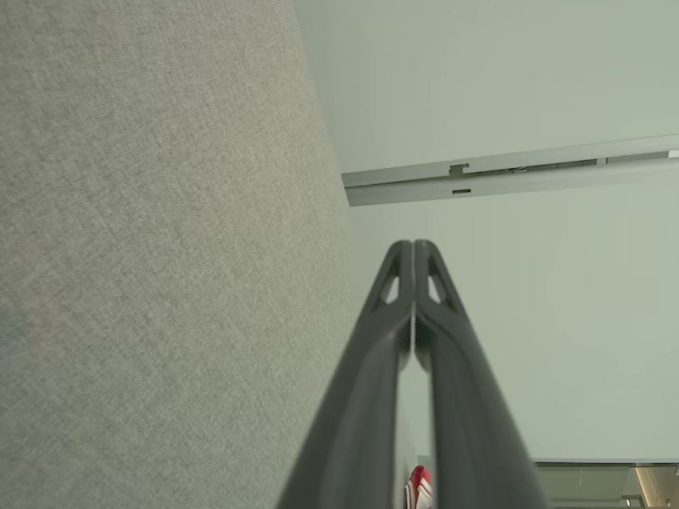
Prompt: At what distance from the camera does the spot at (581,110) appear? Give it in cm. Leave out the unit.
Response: 58.0

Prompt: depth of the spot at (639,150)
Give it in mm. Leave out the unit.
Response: 591

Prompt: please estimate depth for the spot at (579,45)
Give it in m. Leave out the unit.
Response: 0.531

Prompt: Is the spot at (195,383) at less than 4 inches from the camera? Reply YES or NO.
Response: NO

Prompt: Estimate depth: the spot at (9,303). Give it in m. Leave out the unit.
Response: 0.142

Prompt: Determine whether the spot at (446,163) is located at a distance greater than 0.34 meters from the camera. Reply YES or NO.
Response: YES

